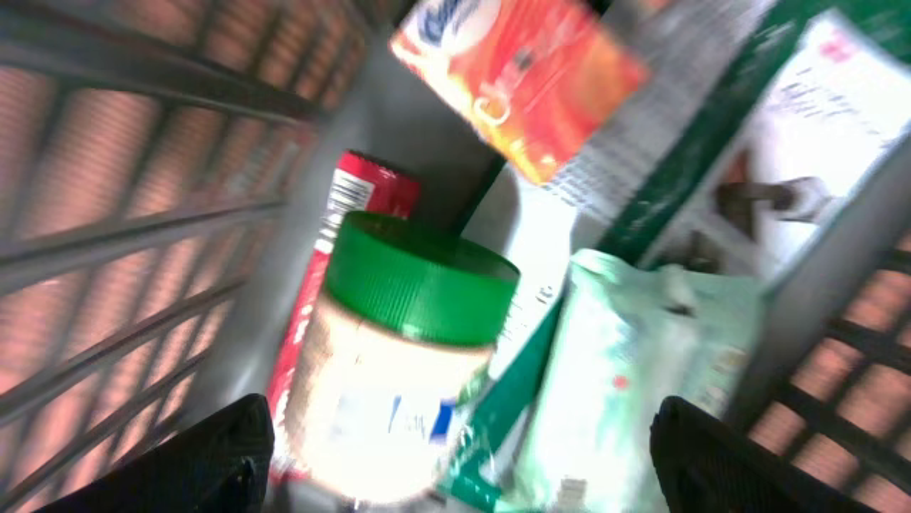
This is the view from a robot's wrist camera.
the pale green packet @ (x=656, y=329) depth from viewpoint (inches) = 7.0
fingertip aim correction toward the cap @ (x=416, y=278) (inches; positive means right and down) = -0.5, -0.3
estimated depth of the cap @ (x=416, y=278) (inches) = 5.3
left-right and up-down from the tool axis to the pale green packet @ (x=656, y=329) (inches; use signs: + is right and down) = 3.0, 1.2
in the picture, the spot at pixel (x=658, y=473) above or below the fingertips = below
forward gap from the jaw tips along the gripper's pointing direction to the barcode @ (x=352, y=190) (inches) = 4.2
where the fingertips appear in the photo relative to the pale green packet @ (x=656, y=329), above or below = below
